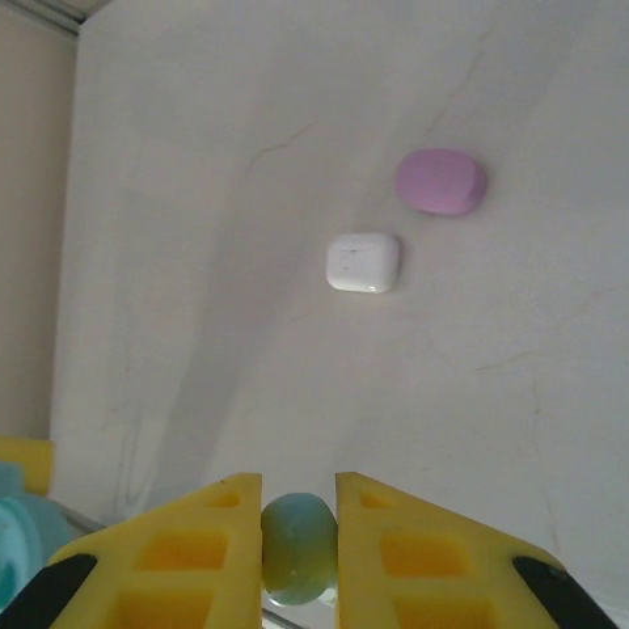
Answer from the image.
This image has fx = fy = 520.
[request] Length of the pink case at [440, 181], in centimetres? Answer in a sentence.
[reply] It's 6.0 centimeters long.
[request] Is the width of the pink case at [440, 181] above 2.1 centimeters? Return a boolean.
[reply] True
[request] Please work out how wide the white case at [363, 262] is. [centimetres] Tell me briefly.
[reply] Somewhere near 5.7 centimeters.
[request] how far away is the white case at [363, 262] from the camera in this shot
[centimetres] Tell me briefly.
[reply] About 37.7 centimeters from the camera.
